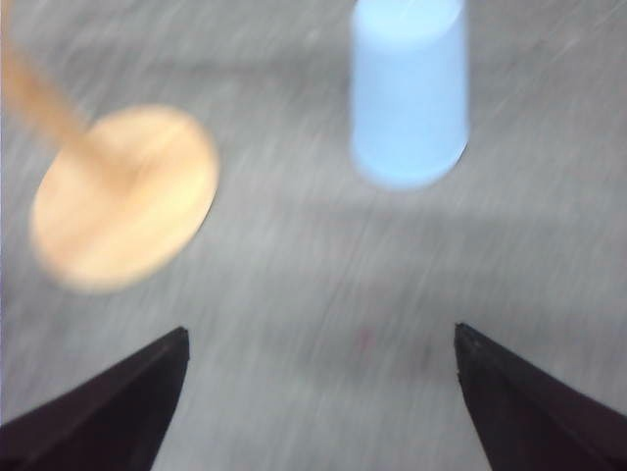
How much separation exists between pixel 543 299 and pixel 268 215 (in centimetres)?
18.7

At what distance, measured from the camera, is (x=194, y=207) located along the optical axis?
327 mm

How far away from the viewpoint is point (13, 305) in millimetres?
328

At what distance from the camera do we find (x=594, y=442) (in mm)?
71

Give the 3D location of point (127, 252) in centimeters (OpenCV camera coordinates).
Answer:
(-13.9, 1.3, 31.8)

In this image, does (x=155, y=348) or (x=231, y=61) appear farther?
(x=231, y=61)

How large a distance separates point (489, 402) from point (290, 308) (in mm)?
195

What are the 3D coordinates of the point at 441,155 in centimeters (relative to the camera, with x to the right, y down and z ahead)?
(8.1, -5.3, 30.0)

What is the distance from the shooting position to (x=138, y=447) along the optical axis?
96 mm

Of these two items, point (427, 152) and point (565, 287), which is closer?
point (565, 287)

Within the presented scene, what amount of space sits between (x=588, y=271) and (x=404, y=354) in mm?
121

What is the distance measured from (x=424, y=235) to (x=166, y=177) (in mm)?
197

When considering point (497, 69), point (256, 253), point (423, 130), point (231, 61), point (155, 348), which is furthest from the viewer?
point (231, 61)

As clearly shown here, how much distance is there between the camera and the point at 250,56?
15.75 inches

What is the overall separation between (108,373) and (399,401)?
0.630 ft

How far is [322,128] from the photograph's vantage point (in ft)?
1.147

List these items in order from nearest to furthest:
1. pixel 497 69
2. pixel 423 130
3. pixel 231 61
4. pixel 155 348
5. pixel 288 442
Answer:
pixel 155 348 < pixel 288 442 < pixel 423 130 < pixel 497 69 < pixel 231 61

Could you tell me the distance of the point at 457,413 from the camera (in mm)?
245

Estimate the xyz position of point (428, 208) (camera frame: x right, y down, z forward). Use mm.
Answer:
(73, -18, 303)

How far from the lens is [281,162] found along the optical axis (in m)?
0.342

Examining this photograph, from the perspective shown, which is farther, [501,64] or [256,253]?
[501,64]

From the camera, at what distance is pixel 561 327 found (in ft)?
0.836

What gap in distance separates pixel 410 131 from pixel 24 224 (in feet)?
1.029
